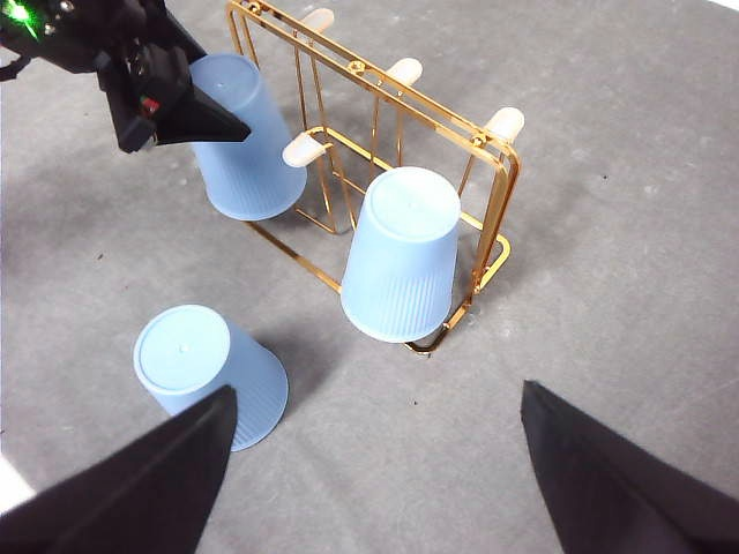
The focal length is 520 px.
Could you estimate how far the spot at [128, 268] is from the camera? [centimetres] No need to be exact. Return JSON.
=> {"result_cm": 45}
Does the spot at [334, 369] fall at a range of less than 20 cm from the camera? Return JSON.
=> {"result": false}
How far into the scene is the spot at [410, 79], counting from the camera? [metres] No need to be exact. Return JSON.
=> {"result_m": 0.35}
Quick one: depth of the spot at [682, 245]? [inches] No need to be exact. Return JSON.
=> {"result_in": 18}
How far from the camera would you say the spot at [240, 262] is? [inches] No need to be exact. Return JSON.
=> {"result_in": 18}
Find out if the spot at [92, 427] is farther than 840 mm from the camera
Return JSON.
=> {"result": false}
